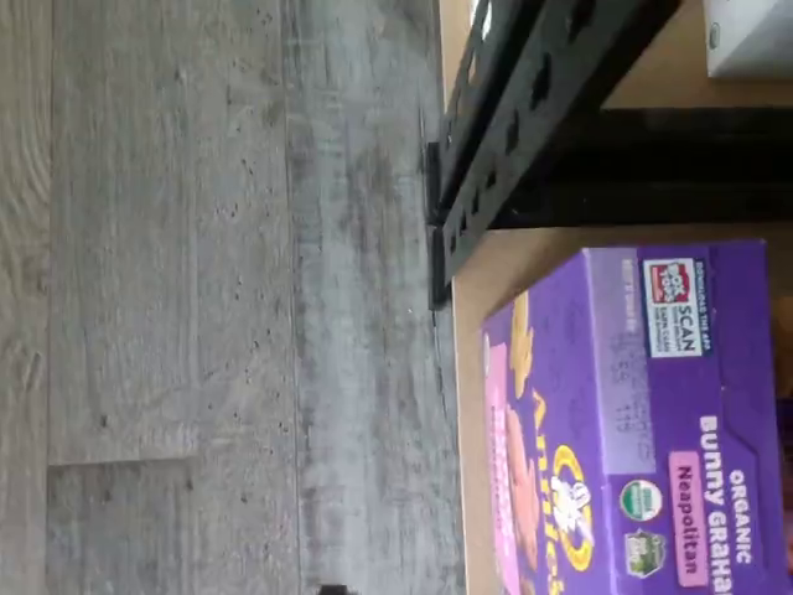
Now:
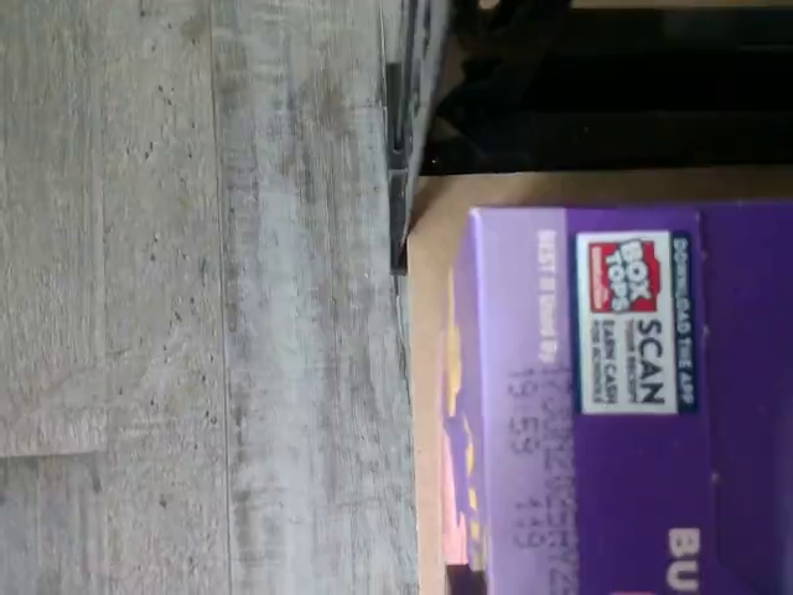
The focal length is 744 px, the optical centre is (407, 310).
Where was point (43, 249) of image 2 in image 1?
[148, 290]
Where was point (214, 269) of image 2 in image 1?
[286, 306]
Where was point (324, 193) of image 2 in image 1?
[375, 245]
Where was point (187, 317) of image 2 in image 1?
[264, 346]
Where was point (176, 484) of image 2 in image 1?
[255, 483]
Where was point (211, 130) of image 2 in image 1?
[284, 195]
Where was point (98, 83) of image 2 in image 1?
[193, 157]
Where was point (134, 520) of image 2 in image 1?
[220, 513]
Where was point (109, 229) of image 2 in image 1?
[201, 274]
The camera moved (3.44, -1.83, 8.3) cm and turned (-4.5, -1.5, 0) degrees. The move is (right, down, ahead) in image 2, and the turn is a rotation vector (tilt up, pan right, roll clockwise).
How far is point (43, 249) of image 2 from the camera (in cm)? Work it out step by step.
Same point in image 1: (148, 290)
Lens distortion: small
With the camera's turn undone = (148, 290) rotated by (4.5, 1.5, 0) degrees = (168, 232)
Disparity in x = 168 - 43 = 125 px
Pixels from centre = 168 - 407 = -239 px
Depth = (focal length * move right - pixels from centre * move ahead) / disparity = (744 * 3.44 - (-239) * 8.3) / 125 = (2559.36 - (-1983.7)) / 125 = 4543.06 / 125 = 36.3 cm
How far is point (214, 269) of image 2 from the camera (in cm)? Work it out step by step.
Same point in image 1: (286, 306)
Lens distortion: small
With the camera's turn undone = (286, 306) rotated by (4.5, 1.5, 0) degrees = (306, 248)
Disparity in x = 306 - 214 = 92 px
Pixels from centre = 306 - 407 = -101 px
Depth = (focal length * move right - pixels from centre * move ahead) / disparity = (744 * 3.44 - (-101) * 8.3) / 92 = (2559.36 - (-838.3)) / 92 = 3397.66 / 92 = 36.9 cm
